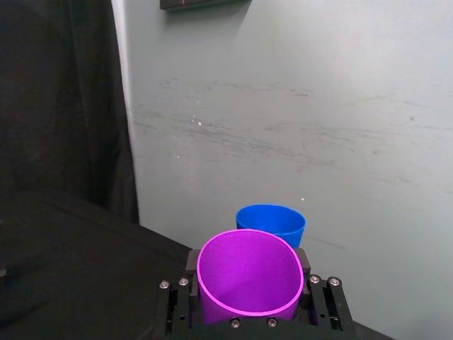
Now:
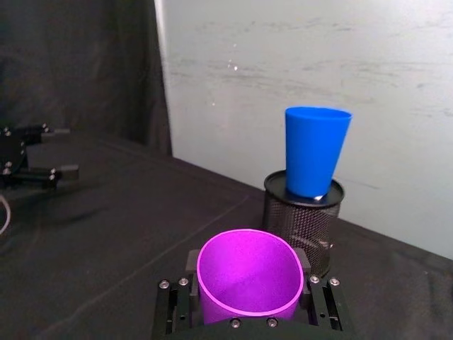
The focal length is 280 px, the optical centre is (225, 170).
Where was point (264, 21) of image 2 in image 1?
[226, 81]
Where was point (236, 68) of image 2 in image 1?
[200, 123]
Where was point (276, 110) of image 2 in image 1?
[241, 167]
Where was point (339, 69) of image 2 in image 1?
[299, 131]
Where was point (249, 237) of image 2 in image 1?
moved
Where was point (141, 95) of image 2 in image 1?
[103, 147]
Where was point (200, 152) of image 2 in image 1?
[166, 204]
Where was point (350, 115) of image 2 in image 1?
[303, 222]
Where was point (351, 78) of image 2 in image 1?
[311, 141]
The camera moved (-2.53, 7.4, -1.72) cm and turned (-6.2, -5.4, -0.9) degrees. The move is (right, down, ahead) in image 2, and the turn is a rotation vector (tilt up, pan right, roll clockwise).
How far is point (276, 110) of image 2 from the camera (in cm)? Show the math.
In image 1: (241, 167)
Lens distortion: small
Corrected for the turn = (241, 167) rotated by (6.2, 5.4, 0.9) degrees = (268, 137)
Shift in y = 137 - 110 = 27 px
Pixels from centre = 137 - 170 = -33 px
Depth = (focal length × move down - pixels from centre × move ahead) / shift = (280 × 7.4 - (-33) × (-1.72)) / 27 = (2072 - 56.76) / 27 = 2015.24 / 27 = 74.6 cm
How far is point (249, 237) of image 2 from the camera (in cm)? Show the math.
In image 1: it moved, so can't triangulate
Estimated depth ≈ 16.2 cm
